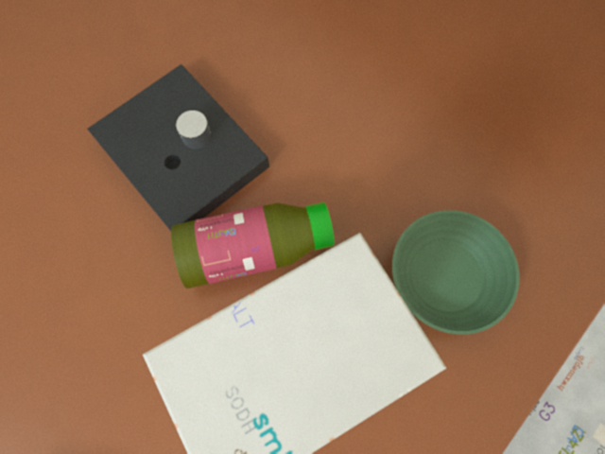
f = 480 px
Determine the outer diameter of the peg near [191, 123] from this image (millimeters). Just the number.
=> 21
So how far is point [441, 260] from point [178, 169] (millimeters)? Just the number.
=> 194
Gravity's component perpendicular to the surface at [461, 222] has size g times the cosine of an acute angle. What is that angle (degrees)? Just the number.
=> 55
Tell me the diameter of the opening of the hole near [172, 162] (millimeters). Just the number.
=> 12
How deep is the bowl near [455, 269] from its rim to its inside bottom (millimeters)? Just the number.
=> 18
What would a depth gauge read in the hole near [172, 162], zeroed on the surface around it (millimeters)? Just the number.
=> 9
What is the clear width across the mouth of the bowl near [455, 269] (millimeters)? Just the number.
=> 78
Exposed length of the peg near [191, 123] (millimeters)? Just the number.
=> 17
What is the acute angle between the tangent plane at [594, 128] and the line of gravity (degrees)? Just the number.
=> 90
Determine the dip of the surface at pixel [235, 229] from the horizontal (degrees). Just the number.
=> 9
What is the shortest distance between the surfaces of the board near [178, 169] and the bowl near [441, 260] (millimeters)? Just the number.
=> 108
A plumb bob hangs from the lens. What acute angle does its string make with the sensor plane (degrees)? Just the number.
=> 72
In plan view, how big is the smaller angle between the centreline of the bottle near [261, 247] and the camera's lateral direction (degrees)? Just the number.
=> 13
